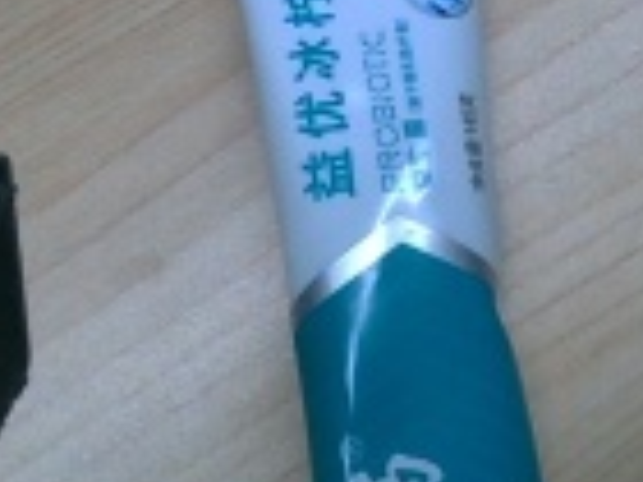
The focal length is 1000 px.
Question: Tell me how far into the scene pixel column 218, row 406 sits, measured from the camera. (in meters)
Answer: Somewhere near 0.172 m.

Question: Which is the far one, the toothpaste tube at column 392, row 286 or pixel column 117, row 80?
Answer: Pixel column 117, row 80 is farther.

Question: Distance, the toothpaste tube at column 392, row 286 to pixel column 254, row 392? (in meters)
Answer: Best guess: 0.036 m.

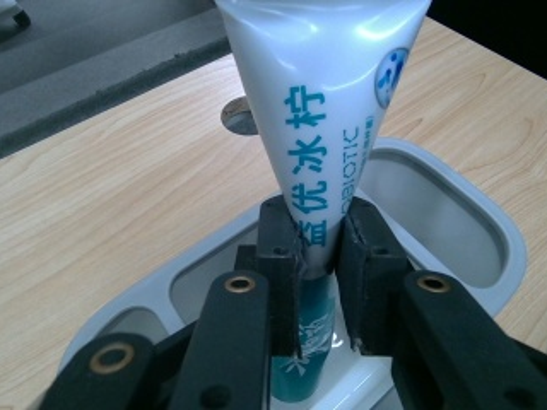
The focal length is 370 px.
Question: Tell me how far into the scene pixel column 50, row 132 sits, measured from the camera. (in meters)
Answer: Somewhere near 1.128 m.

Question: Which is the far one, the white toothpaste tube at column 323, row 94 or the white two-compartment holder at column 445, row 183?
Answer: The white two-compartment holder is farther.

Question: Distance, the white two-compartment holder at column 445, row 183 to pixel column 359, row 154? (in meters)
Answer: Best guess: 0.080 m.

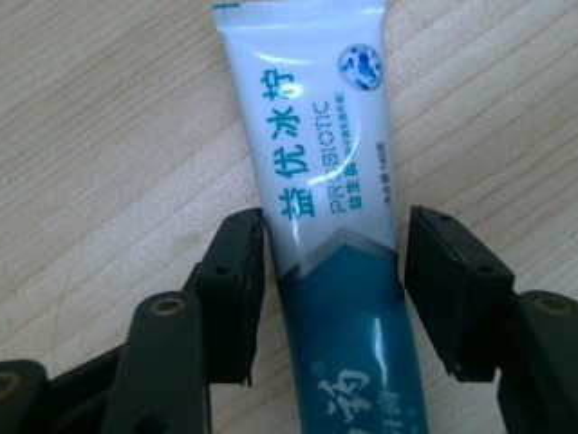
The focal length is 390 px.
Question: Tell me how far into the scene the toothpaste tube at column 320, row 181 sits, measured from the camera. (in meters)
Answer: Somewhere near 0.083 m.

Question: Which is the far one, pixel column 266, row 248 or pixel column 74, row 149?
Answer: Pixel column 74, row 149 is farther.

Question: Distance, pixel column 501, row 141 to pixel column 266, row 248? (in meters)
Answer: Best guess: 0.074 m.

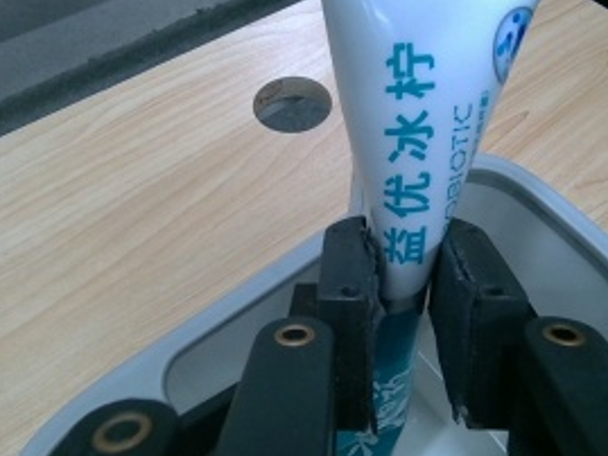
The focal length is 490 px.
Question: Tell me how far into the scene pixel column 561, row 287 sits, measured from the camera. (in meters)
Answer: Somewhere near 0.137 m.

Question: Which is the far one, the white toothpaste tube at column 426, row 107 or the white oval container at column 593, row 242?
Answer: The white oval container is farther.

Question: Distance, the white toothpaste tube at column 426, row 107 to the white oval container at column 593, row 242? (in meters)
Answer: Best guess: 0.081 m.

